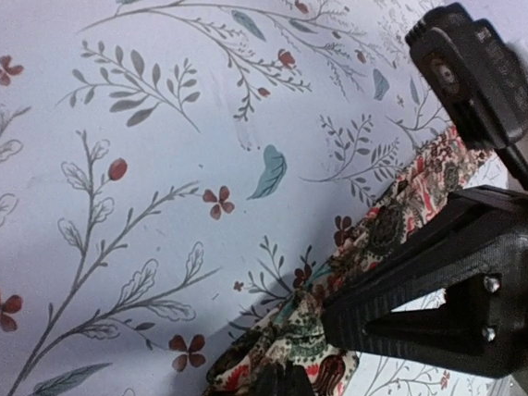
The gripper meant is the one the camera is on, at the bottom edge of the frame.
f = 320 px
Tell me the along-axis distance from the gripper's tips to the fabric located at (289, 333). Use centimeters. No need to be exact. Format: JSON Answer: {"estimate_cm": 2}
